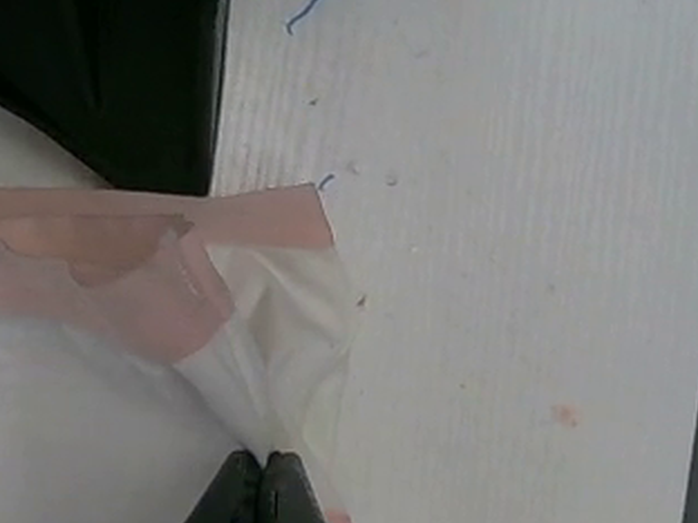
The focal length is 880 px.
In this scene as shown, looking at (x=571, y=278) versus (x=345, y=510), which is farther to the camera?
(x=571, y=278)

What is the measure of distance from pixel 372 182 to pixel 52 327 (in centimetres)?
8.6

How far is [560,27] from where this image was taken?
0.244 m

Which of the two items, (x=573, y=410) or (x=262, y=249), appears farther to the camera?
(x=573, y=410)

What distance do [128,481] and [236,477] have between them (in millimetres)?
87

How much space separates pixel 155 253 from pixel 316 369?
0.165ft

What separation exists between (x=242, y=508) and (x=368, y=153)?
0.420 ft

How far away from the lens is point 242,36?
8.29 inches

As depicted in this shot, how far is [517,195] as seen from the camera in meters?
0.239

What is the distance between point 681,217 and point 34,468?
7.53 inches

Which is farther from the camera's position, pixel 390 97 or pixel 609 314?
pixel 609 314

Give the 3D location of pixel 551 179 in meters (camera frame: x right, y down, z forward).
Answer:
(0.055, -0.022, 0.243)

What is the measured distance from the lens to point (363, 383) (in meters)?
0.223

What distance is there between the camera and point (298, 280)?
8.34 inches

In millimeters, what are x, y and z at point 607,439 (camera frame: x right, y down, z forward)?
(75, 52, 252)

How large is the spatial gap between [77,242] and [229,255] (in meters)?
0.034

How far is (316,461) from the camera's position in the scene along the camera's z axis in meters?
0.217

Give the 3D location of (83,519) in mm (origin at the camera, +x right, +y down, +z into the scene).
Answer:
(-63, 61, 200)

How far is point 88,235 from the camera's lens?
191 millimetres

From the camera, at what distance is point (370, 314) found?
0.224 m

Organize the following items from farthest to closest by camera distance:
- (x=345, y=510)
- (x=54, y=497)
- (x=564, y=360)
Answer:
(x=564, y=360), (x=345, y=510), (x=54, y=497)

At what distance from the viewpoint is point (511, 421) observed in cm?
24.0

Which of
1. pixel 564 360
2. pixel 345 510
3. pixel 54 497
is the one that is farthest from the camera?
pixel 564 360
